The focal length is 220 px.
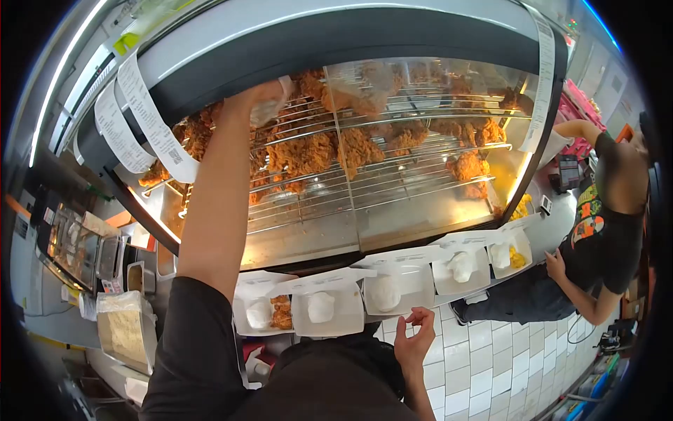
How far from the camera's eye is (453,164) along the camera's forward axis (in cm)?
49.0

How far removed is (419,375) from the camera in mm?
326

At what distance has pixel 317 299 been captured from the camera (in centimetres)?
55.9

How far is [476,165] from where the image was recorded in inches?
18.13

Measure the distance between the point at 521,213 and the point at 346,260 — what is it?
65.5 cm

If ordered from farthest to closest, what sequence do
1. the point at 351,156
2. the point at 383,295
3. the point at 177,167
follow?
the point at 383,295
the point at 351,156
the point at 177,167

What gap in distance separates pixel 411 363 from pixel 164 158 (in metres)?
0.543

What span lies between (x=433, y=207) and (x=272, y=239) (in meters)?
0.428

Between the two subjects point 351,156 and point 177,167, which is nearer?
point 177,167

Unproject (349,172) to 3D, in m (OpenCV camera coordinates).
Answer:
(0.029, -0.077, 0.365)

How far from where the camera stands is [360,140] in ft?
1.192

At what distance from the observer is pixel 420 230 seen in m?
0.497

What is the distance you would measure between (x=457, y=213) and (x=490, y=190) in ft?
0.499

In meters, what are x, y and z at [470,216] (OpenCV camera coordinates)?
(0.367, -0.002, 0.491)

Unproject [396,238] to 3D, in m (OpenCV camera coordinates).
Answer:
(0.152, 0.050, 0.499)

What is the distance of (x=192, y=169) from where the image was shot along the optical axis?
227 millimetres

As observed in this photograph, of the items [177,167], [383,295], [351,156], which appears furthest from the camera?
[383,295]

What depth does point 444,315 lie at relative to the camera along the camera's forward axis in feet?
3.738

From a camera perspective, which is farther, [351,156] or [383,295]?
[383,295]

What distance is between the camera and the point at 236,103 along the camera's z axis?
0.763 ft

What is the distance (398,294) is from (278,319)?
0.351 metres

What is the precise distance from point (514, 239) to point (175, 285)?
34.03 inches
